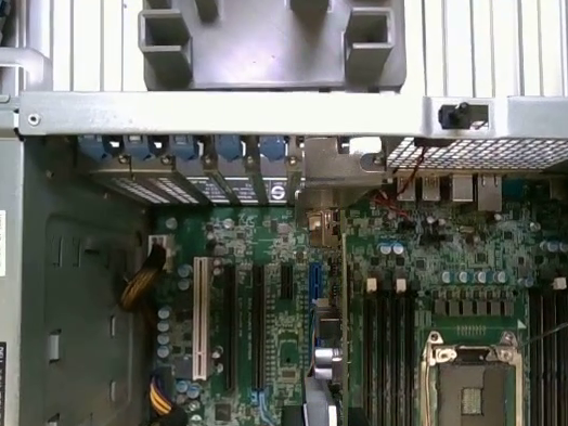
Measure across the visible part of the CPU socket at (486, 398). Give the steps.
True size ≈ 7.6 cm
Opposite edges: (420, 400), (523, 398)
Size in pixels = √((523 − 420)² + (400 − 398)²) = 103 px
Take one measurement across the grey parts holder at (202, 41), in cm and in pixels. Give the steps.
True size ≈ 20.3 cm
Opposite edges: (139, 42), (403, 42)
Size in pixels = 403 − 139 = 264 px
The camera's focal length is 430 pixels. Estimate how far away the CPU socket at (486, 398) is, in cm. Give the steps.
Depth = focal length × true size ÷ size in pixels = 430 × 7.6 ÷ 103 = 31.7 cm
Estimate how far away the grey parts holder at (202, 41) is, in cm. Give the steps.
Depth = focal length × true size ÷ size in pixels = 430 × 20.3 ÷ 264 = 33.1 cm
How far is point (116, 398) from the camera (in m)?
0.257
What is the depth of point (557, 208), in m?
0.318
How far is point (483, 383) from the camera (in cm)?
30.9
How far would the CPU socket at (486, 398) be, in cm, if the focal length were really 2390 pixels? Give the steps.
Depth = focal length × true size ÷ size in pixels = 2390 × 7.6 ÷ 103 = 176.3 cm
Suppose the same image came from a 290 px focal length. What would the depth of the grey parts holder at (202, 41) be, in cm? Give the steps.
Depth = focal length × true size ÷ size in pixels = 290 × 20.3 ÷ 264 = 22.3 cm
